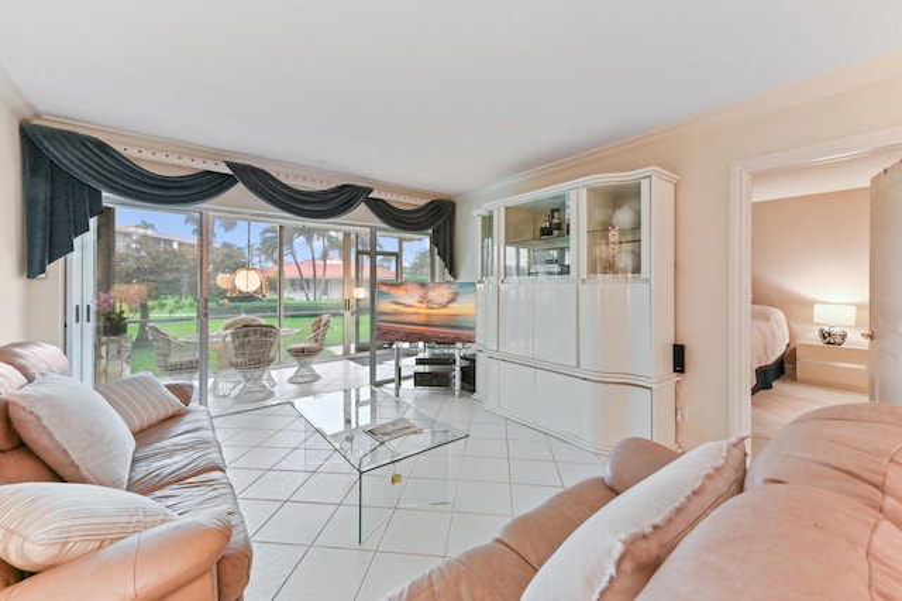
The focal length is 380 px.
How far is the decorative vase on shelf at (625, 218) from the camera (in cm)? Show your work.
Edge pixels: (611, 216), (639, 217)
True size: about 21.5 cm
Size in pixels = sqrt((639 - 611)^2 + (217 - 216)^2) = 28 px
Distance from the camera = focal length * true size / size in pixels = 380 * 21.5 / 28 = 291.8 cm
